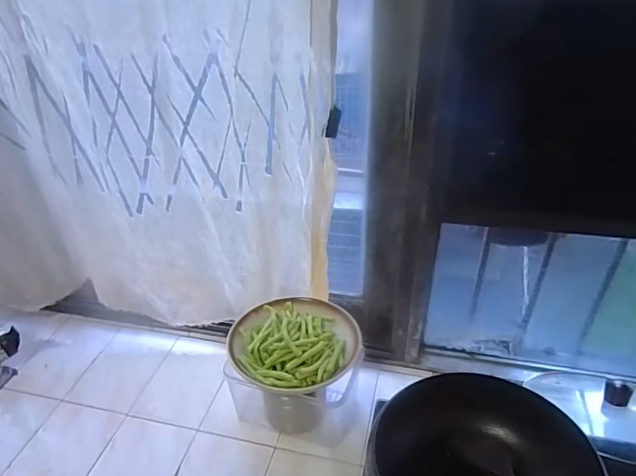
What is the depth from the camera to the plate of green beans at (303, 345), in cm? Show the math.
Opposite edges: (227, 345), (362, 345)
Physical span across the view ≈ 22.2 cm
Apparent span = 362 - 227 = 135 px
Focal length ≈ 470 px
Depth = focal length × physical span / apparent span = 470 × 22.2 / 135 = 77.3 cm
